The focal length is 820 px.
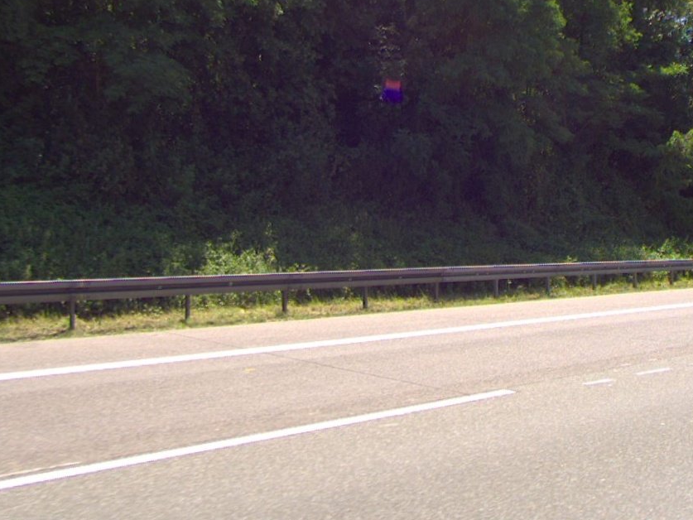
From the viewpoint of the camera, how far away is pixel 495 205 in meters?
25.7

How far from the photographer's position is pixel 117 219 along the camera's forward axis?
17.2 m

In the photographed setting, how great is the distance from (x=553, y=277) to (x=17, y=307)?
14.3 meters

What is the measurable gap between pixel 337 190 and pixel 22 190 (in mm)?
8399

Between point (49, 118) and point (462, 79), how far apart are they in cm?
1250

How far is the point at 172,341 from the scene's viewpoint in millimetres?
11336

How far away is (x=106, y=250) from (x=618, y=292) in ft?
38.9

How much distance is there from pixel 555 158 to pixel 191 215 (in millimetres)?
16819

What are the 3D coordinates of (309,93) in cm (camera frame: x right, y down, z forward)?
(-100, -435, 2217)

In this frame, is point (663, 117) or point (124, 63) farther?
point (663, 117)

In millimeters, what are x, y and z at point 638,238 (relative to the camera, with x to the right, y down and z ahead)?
(10584, -774, 29424)

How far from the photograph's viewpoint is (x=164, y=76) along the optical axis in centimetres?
1755

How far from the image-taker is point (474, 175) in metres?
27.6

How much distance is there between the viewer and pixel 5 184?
664 inches

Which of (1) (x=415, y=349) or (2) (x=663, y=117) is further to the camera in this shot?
(2) (x=663, y=117)

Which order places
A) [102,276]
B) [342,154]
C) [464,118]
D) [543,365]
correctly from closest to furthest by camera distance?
[543,365] → [102,276] → [342,154] → [464,118]

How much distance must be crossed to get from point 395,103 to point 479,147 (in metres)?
5.09

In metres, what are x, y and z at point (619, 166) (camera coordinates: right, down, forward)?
(11.91, -3.89, 35.32)

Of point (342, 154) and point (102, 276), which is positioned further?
point (342, 154)

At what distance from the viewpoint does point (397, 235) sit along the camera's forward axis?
2108cm

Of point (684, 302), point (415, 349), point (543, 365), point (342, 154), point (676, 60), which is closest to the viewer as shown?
point (543, 365)

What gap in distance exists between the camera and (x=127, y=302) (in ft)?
49.4

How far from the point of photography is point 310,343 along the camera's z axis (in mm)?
11600
